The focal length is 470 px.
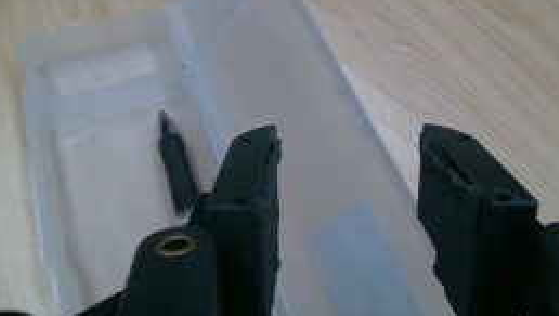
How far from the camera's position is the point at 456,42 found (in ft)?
0.87

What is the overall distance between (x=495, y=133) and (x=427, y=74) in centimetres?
4.7

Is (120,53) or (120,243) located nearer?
(120,243)

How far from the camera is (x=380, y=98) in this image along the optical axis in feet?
0.80

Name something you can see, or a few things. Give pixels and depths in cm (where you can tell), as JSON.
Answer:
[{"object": "case", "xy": [265, 120]}, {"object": "pen", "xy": [176, 163], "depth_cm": 21.1}]

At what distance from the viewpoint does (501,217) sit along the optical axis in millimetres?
70

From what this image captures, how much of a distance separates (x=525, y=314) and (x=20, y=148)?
220 mm

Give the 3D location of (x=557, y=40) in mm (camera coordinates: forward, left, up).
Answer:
(267, -167, 71)

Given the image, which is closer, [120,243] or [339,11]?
[120,243]

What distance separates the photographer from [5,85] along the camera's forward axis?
0.788 feet

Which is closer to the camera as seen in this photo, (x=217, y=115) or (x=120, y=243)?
(x=120, y=243)

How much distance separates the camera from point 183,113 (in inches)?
9.26

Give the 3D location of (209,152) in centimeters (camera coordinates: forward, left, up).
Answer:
(22.6, 3.3, 0.3)

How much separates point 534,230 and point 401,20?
22.4 cm

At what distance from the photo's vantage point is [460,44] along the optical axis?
0.26 m

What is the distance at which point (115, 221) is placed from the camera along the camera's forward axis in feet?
0.68

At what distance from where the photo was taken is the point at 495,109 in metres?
0.24

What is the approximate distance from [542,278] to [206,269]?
0.154 feet
